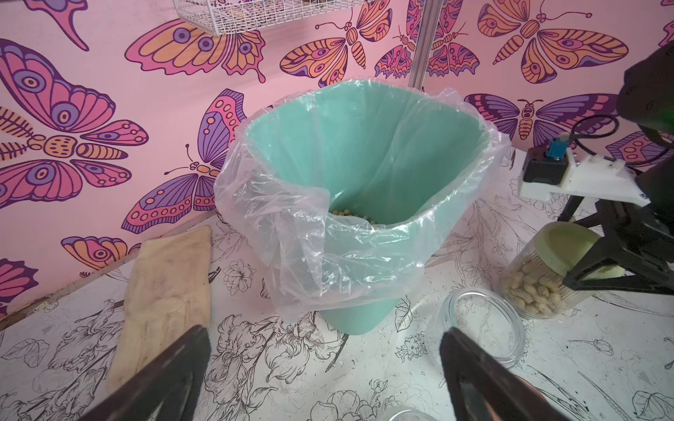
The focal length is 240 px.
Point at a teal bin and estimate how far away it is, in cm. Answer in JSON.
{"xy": [382, 151], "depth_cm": 36.1}
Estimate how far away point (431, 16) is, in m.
0.67
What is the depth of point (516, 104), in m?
0.63
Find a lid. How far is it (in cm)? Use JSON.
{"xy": [483, 314], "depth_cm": 37.1}
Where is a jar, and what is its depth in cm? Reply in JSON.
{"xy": [530, 285], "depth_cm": 32.8}
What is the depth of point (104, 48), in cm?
33.1
